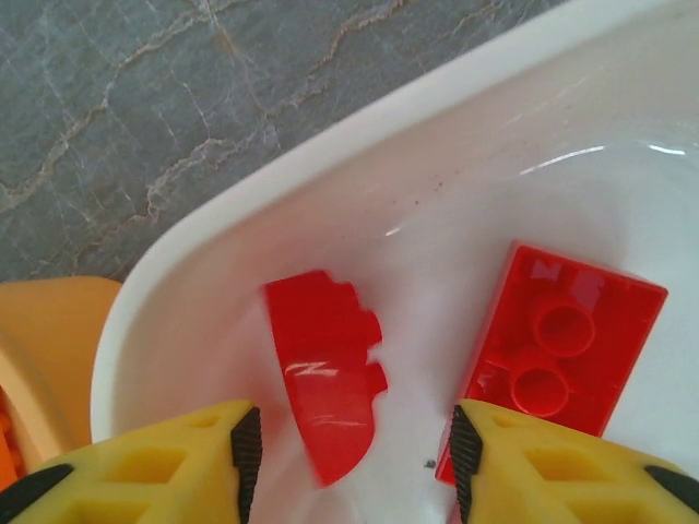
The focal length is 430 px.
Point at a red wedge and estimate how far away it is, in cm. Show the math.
Pixel: (329, 377)
Endpoints: (311, 272), (358, 462)
Span in the image = √((358 − 311)² + (462 − 272)²) = 196 px
Physical span ≈ 4.9 cm
Depth = focal length × physical span / span in the image = 430 × 4.9 / 196 = 10.8 cm
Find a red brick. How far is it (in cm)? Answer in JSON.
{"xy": [558, 349], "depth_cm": 9.9}
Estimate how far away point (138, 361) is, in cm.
8.6
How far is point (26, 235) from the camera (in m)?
0.167
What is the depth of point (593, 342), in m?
0.098
